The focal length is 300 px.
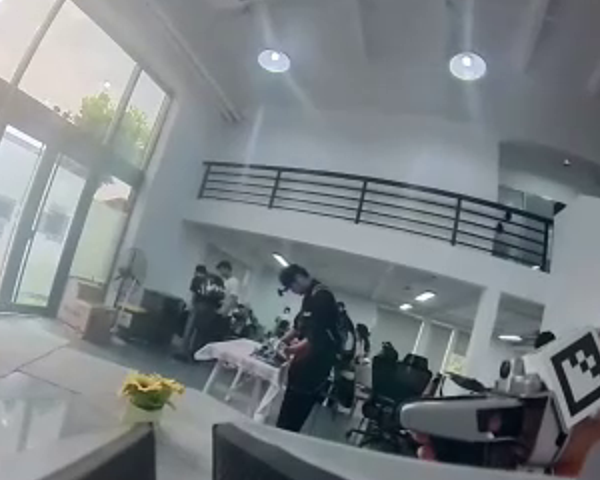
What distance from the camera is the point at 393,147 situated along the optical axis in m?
5.22

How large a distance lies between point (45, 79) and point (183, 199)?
3.20 m

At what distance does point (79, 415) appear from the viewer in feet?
1.85

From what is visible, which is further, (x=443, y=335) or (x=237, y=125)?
(x=443, y=335)

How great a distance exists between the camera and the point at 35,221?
2812 millimetres

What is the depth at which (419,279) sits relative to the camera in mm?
5151

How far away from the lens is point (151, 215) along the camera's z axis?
4650 millimetres

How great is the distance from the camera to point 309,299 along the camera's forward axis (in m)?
2.35

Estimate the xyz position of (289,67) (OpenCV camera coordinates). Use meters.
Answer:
(-0.027, -2.787, 4.743)

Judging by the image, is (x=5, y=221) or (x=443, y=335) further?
(x=443, y=335)

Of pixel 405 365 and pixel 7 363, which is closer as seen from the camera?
pixel 7 363

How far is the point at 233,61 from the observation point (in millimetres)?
5040

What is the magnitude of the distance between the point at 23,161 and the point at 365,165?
16.538ft

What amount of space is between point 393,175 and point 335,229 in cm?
127.4

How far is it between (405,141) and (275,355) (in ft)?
13.99

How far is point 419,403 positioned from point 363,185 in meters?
5.07

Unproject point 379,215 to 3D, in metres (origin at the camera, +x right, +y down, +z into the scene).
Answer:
(1.230, -0.391, 4.965)

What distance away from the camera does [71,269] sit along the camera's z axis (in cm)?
345.8

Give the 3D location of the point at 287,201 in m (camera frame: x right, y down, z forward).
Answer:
(-0.211, -0.676, 5.354)

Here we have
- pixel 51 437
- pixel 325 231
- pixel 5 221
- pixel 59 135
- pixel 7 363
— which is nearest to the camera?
pixel 51 437

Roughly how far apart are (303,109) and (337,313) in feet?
15.17

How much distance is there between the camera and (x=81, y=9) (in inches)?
112.48

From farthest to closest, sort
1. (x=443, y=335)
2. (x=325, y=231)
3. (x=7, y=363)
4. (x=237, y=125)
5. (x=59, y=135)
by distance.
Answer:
(x=443, y=335), (x=237, y=125), (x=325, y=231), (x=59, y=135), (x=7, y=363)
